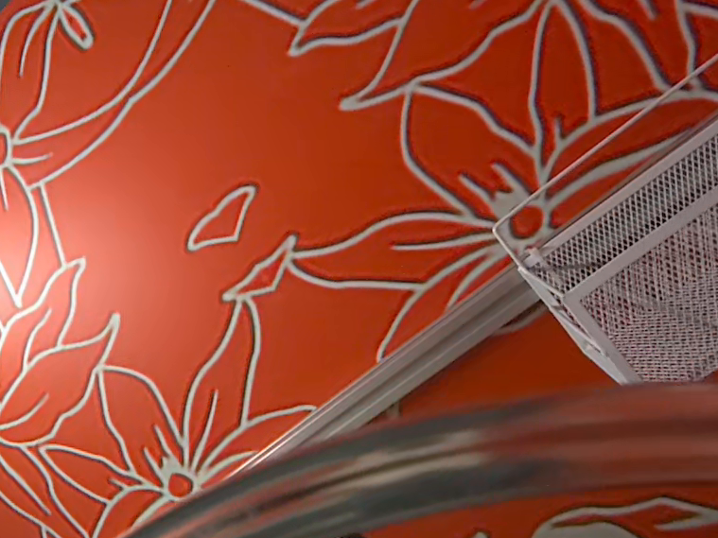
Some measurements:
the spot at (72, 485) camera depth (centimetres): 64.5
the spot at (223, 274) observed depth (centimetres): 61.4
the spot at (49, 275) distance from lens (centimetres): 62.0
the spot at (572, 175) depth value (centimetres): 59.5
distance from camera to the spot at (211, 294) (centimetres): 61.6
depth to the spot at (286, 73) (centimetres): 59.2
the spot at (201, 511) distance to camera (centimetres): 8.6
